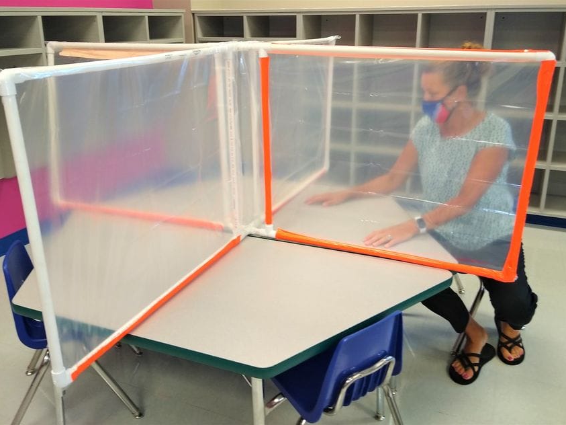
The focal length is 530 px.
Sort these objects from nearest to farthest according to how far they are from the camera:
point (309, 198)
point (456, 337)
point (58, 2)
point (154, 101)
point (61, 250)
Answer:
point (61, 250) < point (154, 101) < point (309, 198) < point (456, 337) < point (58, 2)

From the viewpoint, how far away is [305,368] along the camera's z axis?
1514mm

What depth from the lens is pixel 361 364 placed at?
1.36m

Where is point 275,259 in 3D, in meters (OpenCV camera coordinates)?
(-0.02, 0.15, 1.70)

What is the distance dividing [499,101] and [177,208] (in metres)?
0.91

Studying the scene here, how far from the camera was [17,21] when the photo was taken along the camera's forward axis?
2.68 meters

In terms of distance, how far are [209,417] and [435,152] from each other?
115 cm

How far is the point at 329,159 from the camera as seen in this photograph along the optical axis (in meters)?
1.80

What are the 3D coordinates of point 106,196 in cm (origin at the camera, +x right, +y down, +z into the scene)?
(-40, -4, 119)

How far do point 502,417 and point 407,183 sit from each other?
87 cm

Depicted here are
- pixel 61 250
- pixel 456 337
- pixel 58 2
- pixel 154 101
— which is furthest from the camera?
pixel 58 2

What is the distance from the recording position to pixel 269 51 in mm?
1621

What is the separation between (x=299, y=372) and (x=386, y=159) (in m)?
0.70

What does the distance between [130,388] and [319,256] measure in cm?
87

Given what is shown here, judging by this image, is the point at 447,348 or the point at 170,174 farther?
the point at 447,348

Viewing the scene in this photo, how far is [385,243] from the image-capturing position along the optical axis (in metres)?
1.70

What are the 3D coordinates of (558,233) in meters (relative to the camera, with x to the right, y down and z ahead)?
(1.75, 0.13, 3.35)

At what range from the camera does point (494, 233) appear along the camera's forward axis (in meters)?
1.53

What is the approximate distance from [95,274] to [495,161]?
3.58ft

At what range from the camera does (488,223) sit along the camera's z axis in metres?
1.53

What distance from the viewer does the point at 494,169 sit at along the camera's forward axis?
147 cm

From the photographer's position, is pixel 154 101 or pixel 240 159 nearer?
pixel 154 101
